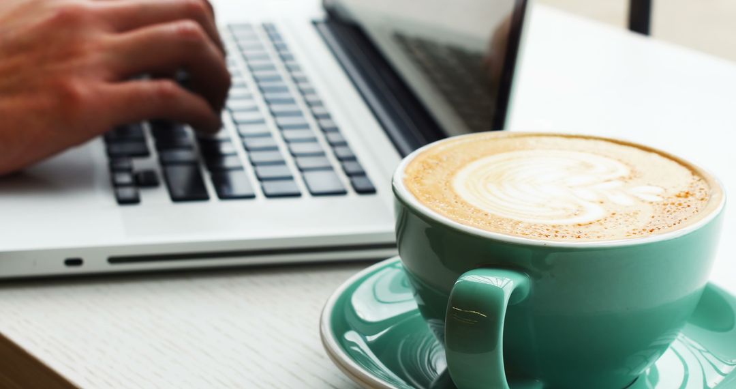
1. Depth to the laptop keyboard seen at 254,142, please.
A. 88.7 centimetres
B. 21.5 centimetres
C. 55.3 centimetres
D. 34.5 centimetres
C.
2. How far would I have to move to get from the cup rim seen at 548,243 to the keyboard key seen at 185,183 in a straight line?
A. 38.5 centimetres
B. 148.0 centimetres
C. 75.5 centimetres
D. 19.6 centimetres
D.
3. Please compare the cup rim seen at 548,243 and the keyboard key seen at 185,183 and say which is nearer to the camera.
A. the cup rim
B. the keyboard key
A.
4. Check: the coffee crema seen at 558,185 nearer than 20 centimetres to camera?
A. Yes
B. No
B.
